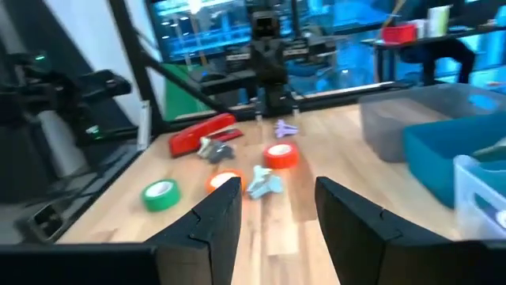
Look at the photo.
| the orange tape at pixel 281,153 forward distance from tips along the approach axis | 35 centimetres. |
| sideways alignment to the blue bin at pixel 438,141 | Right by 27 centimetres. |
